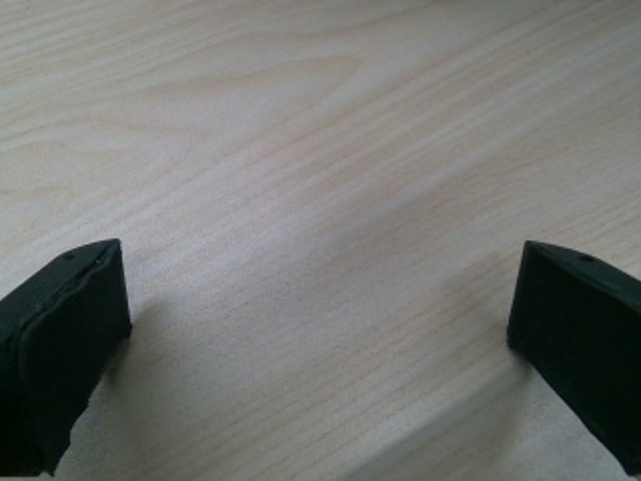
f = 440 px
Tell me the distance between the camera and the spot at (219, 369).
approximately 9.4 cm
camera to the spot at (471, 139) distance pls
approximately 12.9 cm
If you measured straight from the spot at (165, 117) to the spot at (57, 25) with a ruler, what would you get?
approximately 6.0 cm
At what distance from the camera does the spot at (283, 281) appear?
approximately 10.4 cm
Q: distance between the spot at (283, 281) and the spot at (219, 369)?
approximately 2.5 cm
Say the depth of the spot at (607, 125).
approximately 13.5 cm
